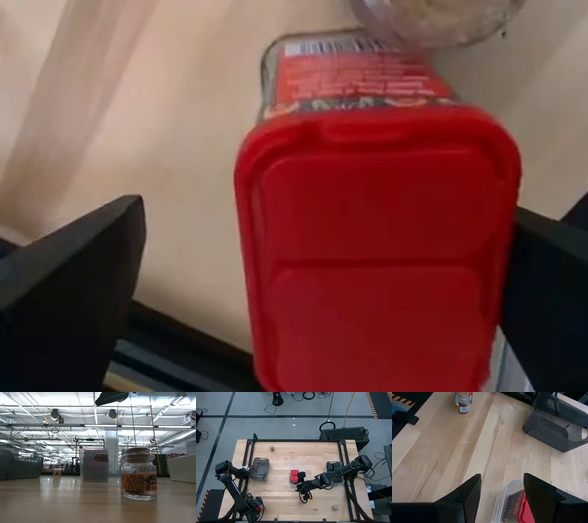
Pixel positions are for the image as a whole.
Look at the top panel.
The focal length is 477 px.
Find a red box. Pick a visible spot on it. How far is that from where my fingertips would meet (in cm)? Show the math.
Where the fingertips would meet: pixel (295, 217), depth ≈ 11.0 cm
Red box: pixel (379, 248), depth ≈ 7.8 cm
Ahead = object depth - fingertip depth = 7.8 - 11.0 = -3.2 cm
Right of the fingertips ≈ 1.1 cm
Down from the fingertips ≈ 0.0 cm
Total distance = √(ahead² + right² + down²) = √((-3.2)² + 1.1² + 0.0²) = 3.4 cm
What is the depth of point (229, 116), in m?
0.16
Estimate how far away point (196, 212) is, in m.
0.18
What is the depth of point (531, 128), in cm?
15.7
